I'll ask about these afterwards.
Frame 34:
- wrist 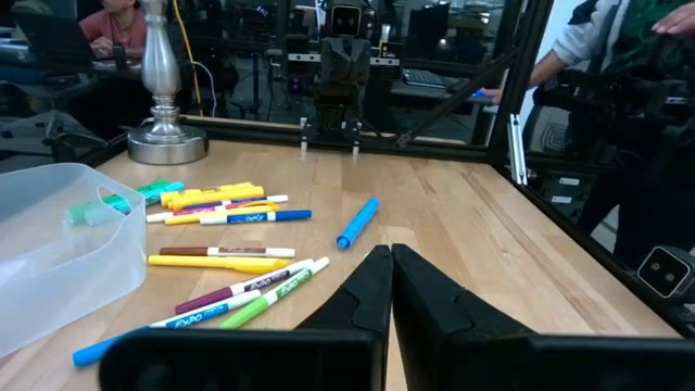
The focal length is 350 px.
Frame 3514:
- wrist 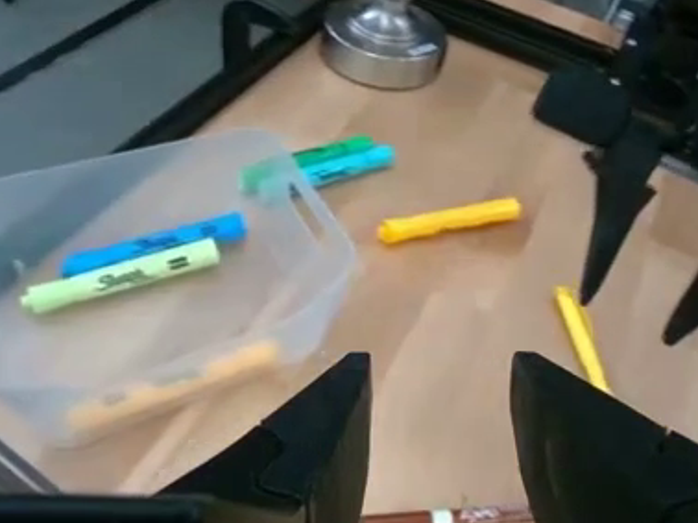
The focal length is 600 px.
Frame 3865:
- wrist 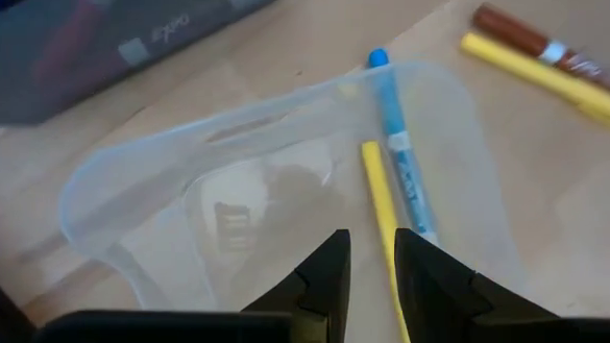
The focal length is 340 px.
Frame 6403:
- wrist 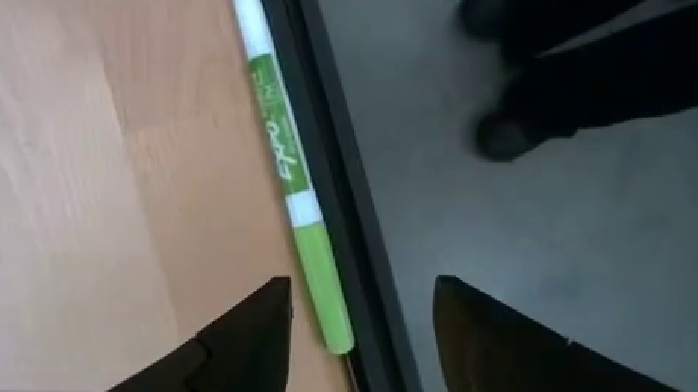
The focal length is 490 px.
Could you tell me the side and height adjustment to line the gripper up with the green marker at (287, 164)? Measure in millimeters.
16 left, then 14 up
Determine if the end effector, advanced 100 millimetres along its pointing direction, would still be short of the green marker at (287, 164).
no
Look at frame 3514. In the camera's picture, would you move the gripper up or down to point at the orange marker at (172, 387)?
down
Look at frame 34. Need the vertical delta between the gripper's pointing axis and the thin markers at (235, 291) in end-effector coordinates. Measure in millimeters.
134 down
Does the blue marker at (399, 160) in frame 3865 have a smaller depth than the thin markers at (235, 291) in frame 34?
yes
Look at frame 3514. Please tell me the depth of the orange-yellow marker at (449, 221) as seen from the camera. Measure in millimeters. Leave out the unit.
467
